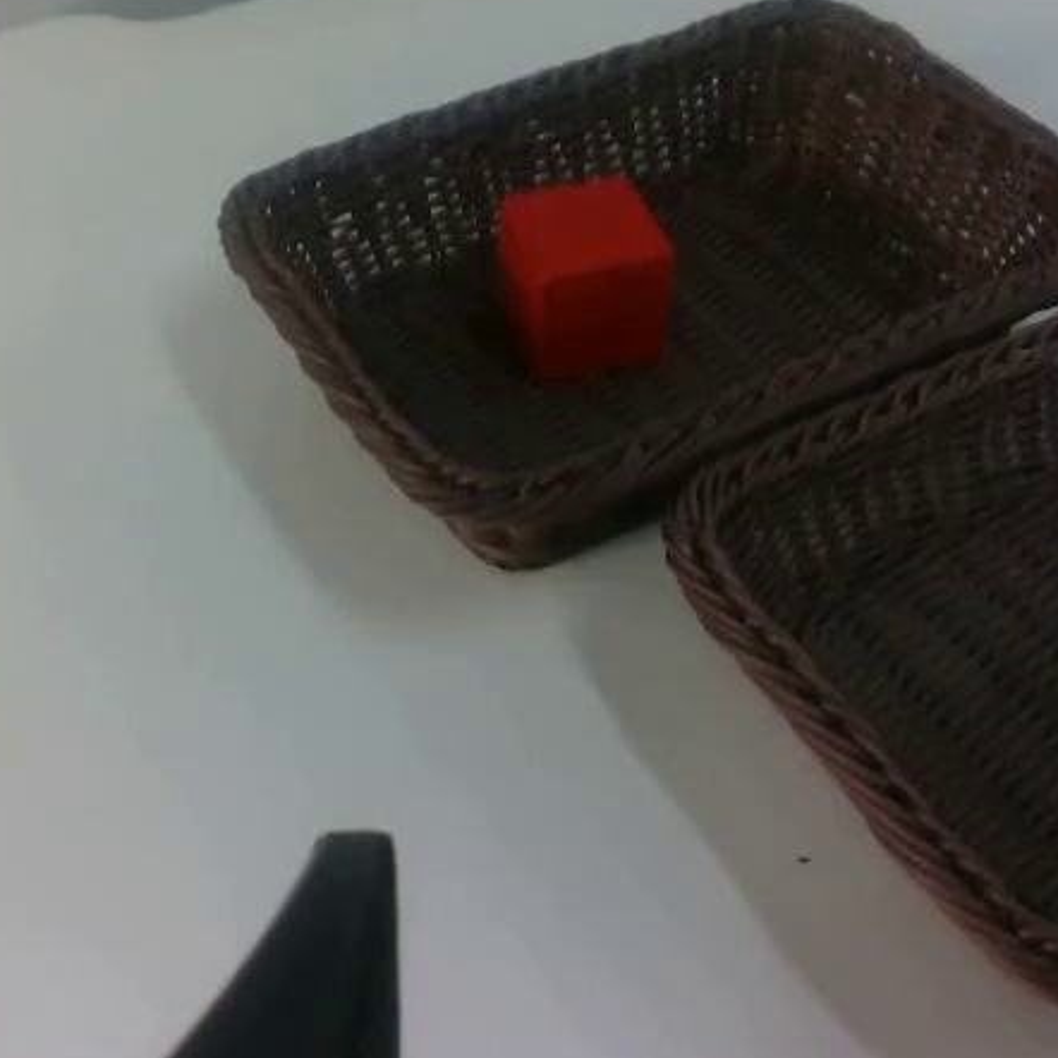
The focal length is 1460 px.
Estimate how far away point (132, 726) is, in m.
0.463
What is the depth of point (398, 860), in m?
0.431
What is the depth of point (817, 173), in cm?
62.0
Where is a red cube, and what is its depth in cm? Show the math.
Pixel: (585, 254)
Edge pixels: (576, 185), (603, 370)
Apparent size = sqrt((603 - 576)^2 + (370 - 185)^2) = 187 px
True size: about 6.7 cm
Depth = focal length * true size / apparent size = 1460 * 6.7 / 187 = 52.3 cm
